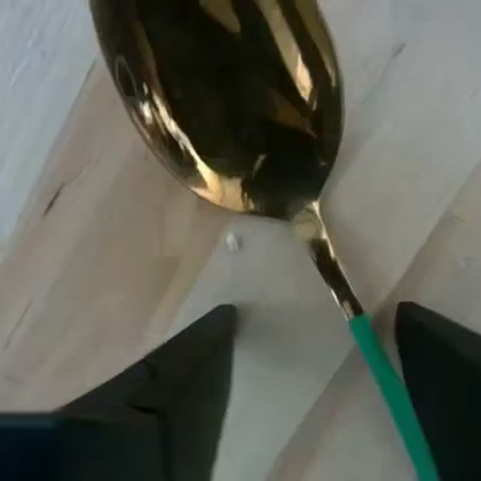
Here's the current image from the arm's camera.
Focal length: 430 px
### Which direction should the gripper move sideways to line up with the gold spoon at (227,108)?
left

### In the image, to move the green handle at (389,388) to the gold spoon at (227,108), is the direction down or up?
up

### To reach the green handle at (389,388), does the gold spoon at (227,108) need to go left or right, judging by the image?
right

